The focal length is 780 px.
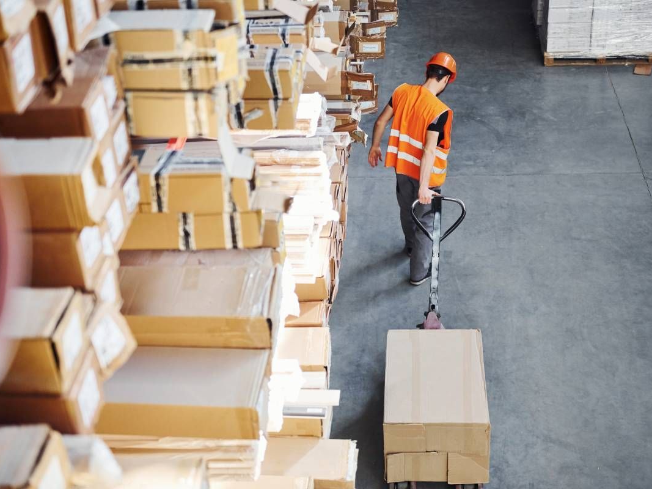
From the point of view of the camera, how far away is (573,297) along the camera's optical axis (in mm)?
6437

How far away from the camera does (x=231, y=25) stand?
6.80ft

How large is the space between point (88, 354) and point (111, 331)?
12 centimetres

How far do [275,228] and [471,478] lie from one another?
9.36ft

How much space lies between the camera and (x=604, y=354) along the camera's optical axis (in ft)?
19.1

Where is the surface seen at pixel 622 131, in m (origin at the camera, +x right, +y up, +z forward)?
(3.39, 1.29, 8.91)

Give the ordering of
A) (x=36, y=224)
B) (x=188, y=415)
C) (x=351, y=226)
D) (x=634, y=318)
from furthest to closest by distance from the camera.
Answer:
1. (x=351, y=226)
2. (x=634, y=318)
3. (x=188, y=415)
4. (x=36, y=224)

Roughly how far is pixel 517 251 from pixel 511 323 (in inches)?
41.2

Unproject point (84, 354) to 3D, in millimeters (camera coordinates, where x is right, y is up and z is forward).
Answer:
(-511, -232, 1656)

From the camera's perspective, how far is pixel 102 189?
1780 mm

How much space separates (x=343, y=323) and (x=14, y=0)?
202 inches

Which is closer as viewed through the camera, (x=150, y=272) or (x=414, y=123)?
(x=150, y=272)

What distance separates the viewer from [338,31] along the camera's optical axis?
21.0ft

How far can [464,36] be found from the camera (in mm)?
11925

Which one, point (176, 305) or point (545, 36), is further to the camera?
point (545, 36)

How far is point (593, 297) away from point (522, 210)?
145 centimetres

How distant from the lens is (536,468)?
493 centimetres

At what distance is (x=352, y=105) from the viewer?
7018 millimetres

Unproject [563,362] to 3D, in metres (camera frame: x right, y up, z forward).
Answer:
(1.76, -0.87, 5.78)

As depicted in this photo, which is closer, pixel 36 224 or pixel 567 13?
pixel 36 224

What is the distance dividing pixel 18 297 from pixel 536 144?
799 centimetres

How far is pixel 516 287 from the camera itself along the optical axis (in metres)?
6.59

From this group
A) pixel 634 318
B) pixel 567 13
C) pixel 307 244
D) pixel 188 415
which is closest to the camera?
pixel 188 415
